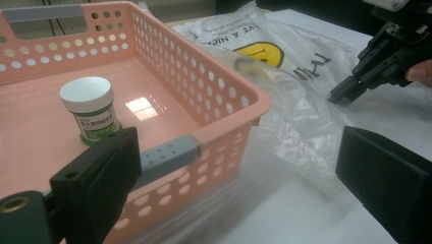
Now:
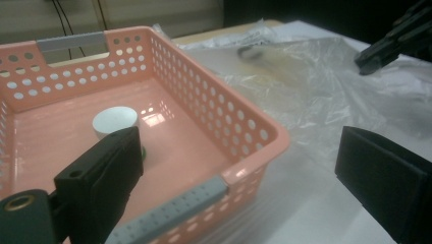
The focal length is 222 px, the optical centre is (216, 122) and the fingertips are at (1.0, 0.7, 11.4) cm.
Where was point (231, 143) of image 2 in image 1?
[213, 117]
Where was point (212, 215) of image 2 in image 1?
[188, 187]
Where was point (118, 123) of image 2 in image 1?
[90, 93]
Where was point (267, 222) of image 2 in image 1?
[248, 198]
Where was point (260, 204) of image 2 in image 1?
[242, 181]
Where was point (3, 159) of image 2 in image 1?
out of view
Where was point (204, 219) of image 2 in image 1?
[179, 191]
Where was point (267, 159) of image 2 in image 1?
[244, 121]
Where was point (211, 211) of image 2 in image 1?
[187, 183]
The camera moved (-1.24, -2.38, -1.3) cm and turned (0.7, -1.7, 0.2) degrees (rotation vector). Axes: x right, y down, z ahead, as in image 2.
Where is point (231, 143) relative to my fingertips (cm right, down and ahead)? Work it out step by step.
Match in image 1: (213, 117)
Lens distortion: small
With the camera's turn undone = (213, 117) rotated by (-0.7, 1.7, -0.2) degrees = (220, 120)
Shift in y = 120 - 143 = -23 px
Pixels from centre = 120 - 122 = -2 px
Depth = (focal length * move down - pixels from centre * move ahead) / shift = (222 * (-2.38) - (-2) * (-1.3)) / (-23) = (-528.36 - 2.6) / (-23) = -530.96 / (-23) = 23.1 cm
Right of the camera = (x - centre x) * depth / focal length = (231 - 216) * 23.1 / 222 = 1.6 cm
Down from the camera = (y - centre y) * depth / focal length = (143 - 122) * 23.1 / 222 = 2.2 cm
Offset = (right, down, depth) - fingertips = (1.6, 2.2, 23.1) - (1.0, 0.7, 11.4) = (0.6, 1.5, 11.7) cm
Between the fingers? no
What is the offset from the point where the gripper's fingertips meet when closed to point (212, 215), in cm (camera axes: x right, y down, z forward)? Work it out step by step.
Match in image 1: (188, 187)
Lens distortion: small
With the camera's turn undone = (188, 187) rotated by (-0.7, 1.7, -0.2) degrees = (195, 190)
Shift in y = 190 - 215 = -25 px
Pixels from centre = 190 - 122 = 68 px
Depth = (focal length * move down - pixels from centre * move ahead) / shift = (222 * (-2.38) - 68 * (-1.3)) / (-25) = (-528.36 - (-88.4)) / (-25) = -439.96 / (-25) = 17.6 cm
Right of the camera = (x - centre x) * depth / focal length = (212 - 216) * 17.6 / 222 = -0.3 cm
Down from the camera = (y - centre y) * depth / focal length = (215 - 122) * 17.6 / 222 = 7.4 cm
Offset = (right, down, depth) - fingertips = (-0.3, 7.4, 17.6) - (1.0, 0.7, 11.4) = (-1.3, 6.7, 6.2) cm
Between the fingers? no
